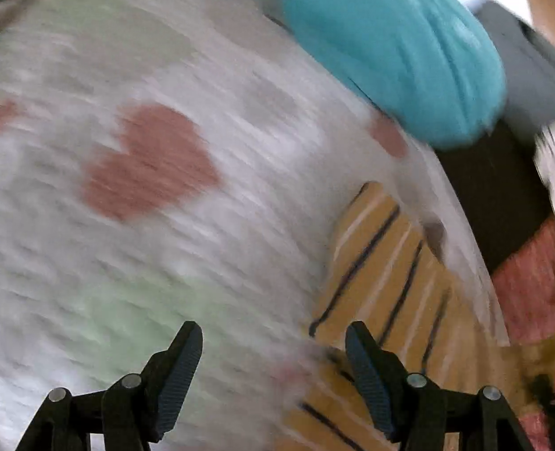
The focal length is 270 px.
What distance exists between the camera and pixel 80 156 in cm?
12.3

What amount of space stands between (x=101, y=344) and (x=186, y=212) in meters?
0.09

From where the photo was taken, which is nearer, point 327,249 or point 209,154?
point 209,154

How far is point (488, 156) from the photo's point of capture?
0.41 metres

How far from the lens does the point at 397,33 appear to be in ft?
0.76

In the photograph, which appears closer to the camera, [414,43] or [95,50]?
[95,50]

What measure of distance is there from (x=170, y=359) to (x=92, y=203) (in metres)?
0.10

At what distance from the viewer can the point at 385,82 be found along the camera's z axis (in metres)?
0.28

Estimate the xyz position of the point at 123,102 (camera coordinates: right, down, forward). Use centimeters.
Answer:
(-9.9, -8.3, 14.6)

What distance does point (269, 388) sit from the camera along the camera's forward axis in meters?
0.15

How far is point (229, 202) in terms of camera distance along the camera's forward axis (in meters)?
0.17

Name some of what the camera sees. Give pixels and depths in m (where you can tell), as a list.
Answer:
- mustard-yellow striped garment [383,275]
- grey cloth [535,70]
- rounded teal garment [392,48]: 0.244 m
- white blanket [54,231]: 0.105 m

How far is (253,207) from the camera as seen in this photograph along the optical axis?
185 mm

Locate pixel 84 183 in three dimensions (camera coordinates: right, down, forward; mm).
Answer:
(-104, -26, 121)

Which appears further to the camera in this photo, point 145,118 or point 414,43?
point 414,43

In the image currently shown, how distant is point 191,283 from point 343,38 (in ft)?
0.95

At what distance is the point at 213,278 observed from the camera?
0.495ft

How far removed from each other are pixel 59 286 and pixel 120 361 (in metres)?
0.05
